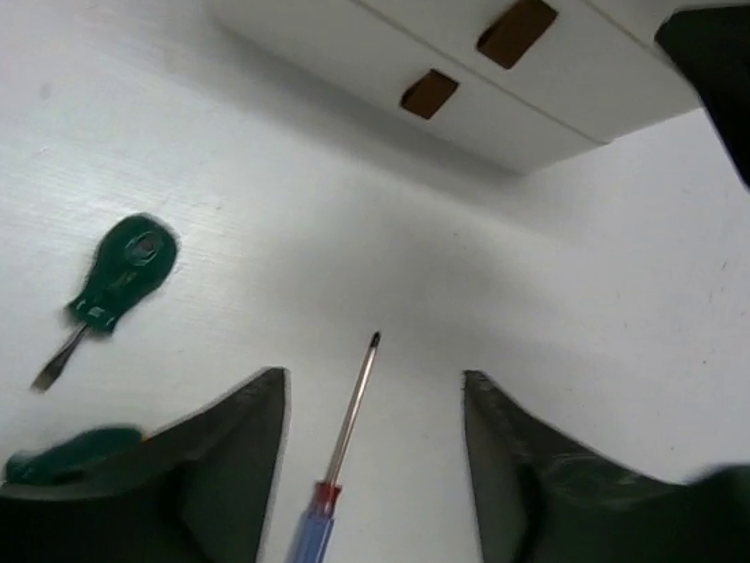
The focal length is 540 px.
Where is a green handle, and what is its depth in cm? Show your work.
Location: (136, 254)
Opposite edges: (75, 317), (165, 227)
Size in pixels = √((165 - 75)² + (317 - 227)²) = 127 px
Real size ≈ 5.9 cm
Distance = focal length × real size / size in pixels = 540 × 5.9 / 127 = 25.1 cm
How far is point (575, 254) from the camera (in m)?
0.452
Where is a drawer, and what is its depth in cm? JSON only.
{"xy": [312, 26], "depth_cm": 29.0}
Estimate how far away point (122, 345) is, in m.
0.278
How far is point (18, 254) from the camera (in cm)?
25.6
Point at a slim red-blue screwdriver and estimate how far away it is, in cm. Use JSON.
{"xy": [307, 558], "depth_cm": 31.3}
